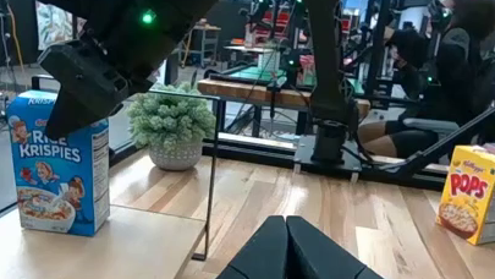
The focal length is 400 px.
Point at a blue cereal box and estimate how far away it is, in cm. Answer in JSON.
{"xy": [61, 167], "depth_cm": 36.2}
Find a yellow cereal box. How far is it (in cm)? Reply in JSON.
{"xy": [483, 173], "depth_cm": 52.7}
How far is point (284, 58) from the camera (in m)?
1.987
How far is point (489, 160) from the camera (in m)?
0.519
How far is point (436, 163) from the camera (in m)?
0.808
